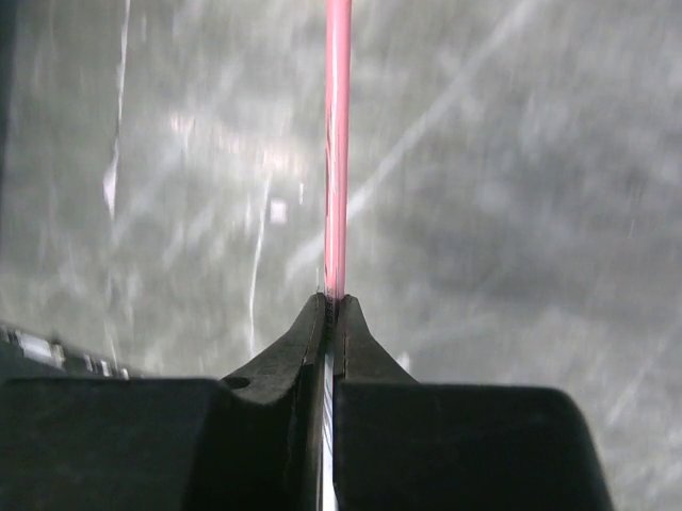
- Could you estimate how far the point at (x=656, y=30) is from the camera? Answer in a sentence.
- The point at (x=656, y=30) appears at a camera distance of 15.6 cm.
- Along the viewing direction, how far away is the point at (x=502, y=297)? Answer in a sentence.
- The range from the camera to the point at (x=502, y=297) is 20.7 cm.
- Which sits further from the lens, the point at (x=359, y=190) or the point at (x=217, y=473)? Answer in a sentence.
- Between the point at (x=217, y=473) and the point at (x=359, y=190), the object deeper in the scene is the point at (x=359, y=190).
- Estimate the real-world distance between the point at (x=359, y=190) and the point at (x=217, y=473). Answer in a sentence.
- A straight line from the point at (x=359, y=190) to the point at (x=217, y=473) would be 16.8 cm long.
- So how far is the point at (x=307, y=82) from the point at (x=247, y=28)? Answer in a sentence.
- As the crow flies, the point at (x=307, y=82) to the point at (x=247, y=28) is 3.3 cm.
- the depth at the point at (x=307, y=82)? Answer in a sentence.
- The point at (x=307, y=82) is at a depth of 17.9 cm.
